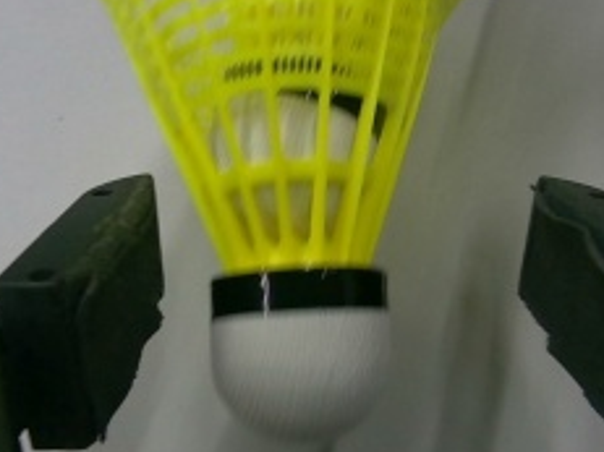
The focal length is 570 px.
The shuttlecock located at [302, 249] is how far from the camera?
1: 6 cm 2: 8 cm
2
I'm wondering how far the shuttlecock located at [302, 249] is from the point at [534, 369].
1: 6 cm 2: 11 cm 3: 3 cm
1
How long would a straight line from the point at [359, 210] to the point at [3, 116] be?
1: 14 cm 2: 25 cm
1
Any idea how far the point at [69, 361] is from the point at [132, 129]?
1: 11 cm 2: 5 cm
1
